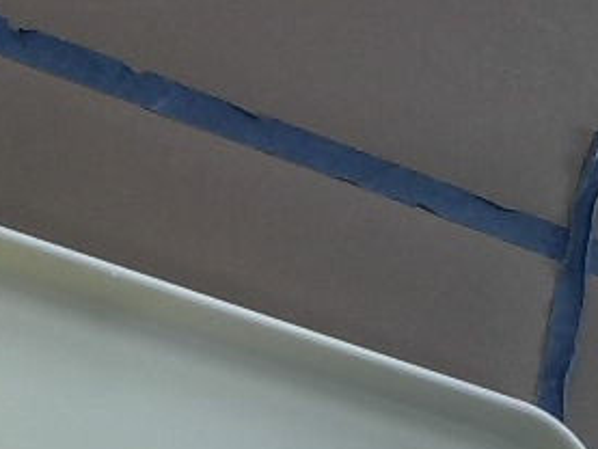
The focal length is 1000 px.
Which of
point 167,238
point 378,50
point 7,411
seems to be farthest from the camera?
point 378,50

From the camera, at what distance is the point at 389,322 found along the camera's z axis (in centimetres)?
26.7

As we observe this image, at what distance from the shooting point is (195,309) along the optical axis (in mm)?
242

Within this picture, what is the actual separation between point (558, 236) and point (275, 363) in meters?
0.093

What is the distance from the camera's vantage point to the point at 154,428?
0.241 m

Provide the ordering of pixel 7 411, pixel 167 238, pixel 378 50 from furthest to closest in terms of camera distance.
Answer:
pixel 378 50 > pixel 167 238 > pixel 7 411

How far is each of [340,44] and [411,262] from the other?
63 mm

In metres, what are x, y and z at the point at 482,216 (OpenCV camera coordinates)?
(0.051, -0.002, 0.283)

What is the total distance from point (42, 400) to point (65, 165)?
2.24 inches

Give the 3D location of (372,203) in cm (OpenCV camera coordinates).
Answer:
(2.0, -0.6, 27.2)

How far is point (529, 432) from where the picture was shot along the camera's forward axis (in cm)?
26.6

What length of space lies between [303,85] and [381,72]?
0.078 feet

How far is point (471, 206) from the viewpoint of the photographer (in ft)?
0.926

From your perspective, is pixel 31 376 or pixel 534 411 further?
pixel 534 411

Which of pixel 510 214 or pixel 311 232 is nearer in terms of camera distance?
pixel 311 232

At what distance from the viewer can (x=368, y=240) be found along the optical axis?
270mm

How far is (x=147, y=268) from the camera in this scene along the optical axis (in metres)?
0.248

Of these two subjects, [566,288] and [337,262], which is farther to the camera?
[566,288]

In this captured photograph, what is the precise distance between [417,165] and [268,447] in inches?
3.41

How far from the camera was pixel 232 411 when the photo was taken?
248 millimetres

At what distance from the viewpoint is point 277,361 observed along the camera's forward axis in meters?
0.252

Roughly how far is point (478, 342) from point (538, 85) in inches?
3.08

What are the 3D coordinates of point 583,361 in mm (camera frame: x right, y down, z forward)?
(78, 37, 286)
